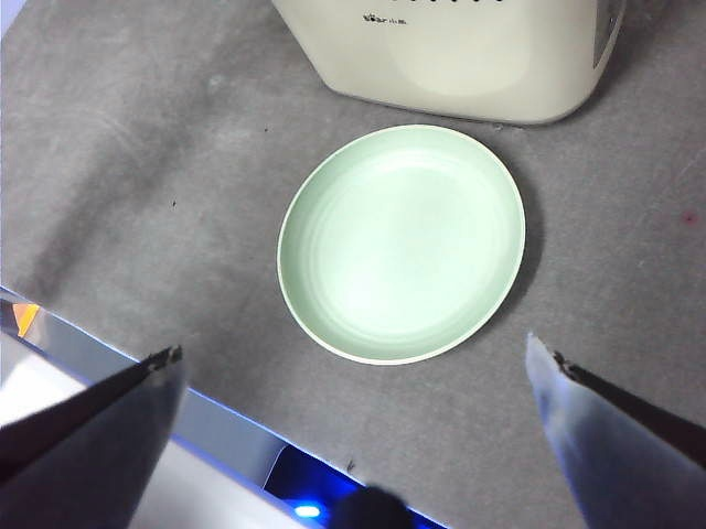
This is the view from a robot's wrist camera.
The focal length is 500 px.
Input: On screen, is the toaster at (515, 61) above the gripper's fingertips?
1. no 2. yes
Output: 2
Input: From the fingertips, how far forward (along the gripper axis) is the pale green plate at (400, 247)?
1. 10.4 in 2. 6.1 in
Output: 1
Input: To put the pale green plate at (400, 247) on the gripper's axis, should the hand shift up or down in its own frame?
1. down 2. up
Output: 1
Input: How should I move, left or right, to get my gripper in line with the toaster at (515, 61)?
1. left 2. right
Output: 2
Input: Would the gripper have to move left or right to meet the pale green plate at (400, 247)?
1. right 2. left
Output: 1
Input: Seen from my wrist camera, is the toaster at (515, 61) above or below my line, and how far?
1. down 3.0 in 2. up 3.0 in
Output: 2
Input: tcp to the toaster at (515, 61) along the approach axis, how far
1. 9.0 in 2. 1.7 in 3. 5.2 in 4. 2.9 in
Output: 1
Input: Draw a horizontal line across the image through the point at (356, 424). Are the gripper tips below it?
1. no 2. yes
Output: 1
